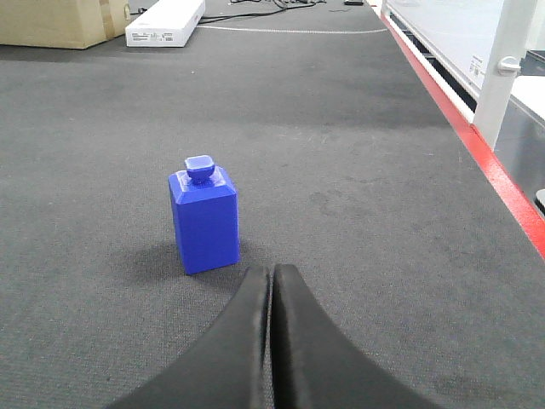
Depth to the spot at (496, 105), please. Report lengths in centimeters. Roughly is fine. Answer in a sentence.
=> From the lens, the spot at (496, 105) is about 61 cm away.
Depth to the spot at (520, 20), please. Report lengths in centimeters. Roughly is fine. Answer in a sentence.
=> From the lens, the spot at (520, 20) is about 55 cm away.
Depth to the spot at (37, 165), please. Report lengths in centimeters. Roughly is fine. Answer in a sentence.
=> From the lens, the spot at (37, 165) is about 50 cm away.
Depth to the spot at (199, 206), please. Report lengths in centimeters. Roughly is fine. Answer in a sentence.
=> From the lens, the spot at (199, 206) is about 31 cm away.
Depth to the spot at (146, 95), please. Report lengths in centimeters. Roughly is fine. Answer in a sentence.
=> From the lens, the spot at (146, 95) is about 73 cm away.
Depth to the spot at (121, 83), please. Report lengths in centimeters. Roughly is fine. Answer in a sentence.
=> From the lens, the spot at (121, 83) is about 79 cm away.
